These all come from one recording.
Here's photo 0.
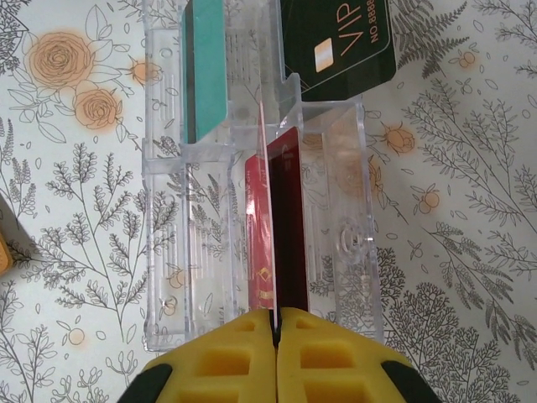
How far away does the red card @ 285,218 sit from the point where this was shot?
11.9 cm
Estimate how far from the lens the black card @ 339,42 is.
11.9 cm
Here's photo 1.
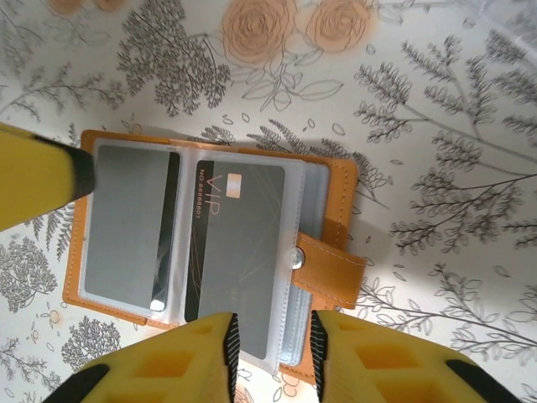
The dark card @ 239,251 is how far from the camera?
15.7 cm
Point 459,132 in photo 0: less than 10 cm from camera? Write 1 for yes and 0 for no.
0
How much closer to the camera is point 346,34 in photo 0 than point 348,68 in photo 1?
2.9 cm
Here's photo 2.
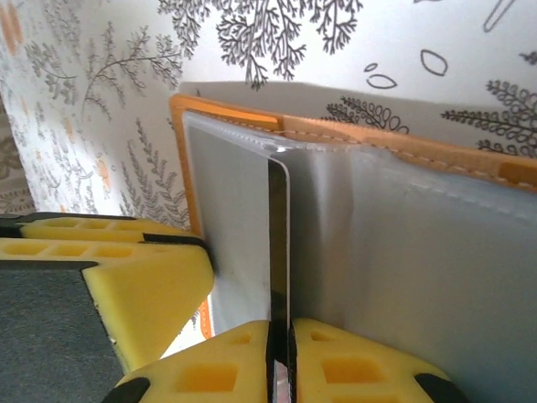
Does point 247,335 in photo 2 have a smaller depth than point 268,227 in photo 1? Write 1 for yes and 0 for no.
1
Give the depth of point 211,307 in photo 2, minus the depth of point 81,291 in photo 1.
-4.6 cm
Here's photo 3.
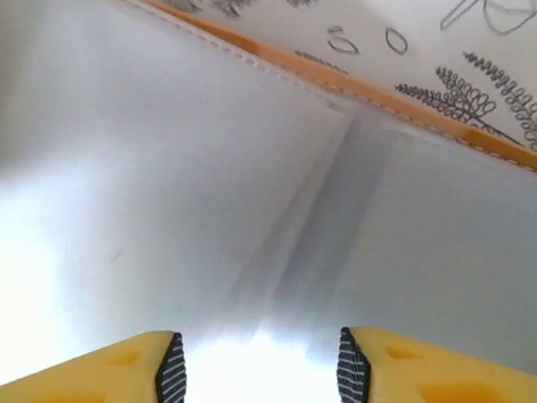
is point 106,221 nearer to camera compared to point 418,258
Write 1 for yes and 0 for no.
0
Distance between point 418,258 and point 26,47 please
10.2 cm
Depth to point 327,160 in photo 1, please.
14.8 cm
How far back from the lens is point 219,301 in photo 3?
11.7 cm
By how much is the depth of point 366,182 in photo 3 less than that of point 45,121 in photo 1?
12.2 cm
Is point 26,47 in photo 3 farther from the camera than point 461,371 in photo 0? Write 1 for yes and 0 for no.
0
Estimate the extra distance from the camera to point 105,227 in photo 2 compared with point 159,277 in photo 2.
2.9 cm
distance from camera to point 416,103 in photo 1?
13.6 cm
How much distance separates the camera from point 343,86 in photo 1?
14.7 cm
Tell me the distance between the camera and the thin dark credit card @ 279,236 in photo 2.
8.5 cm
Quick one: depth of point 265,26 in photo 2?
8.4 cm
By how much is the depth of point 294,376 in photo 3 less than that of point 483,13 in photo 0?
12.3 cm
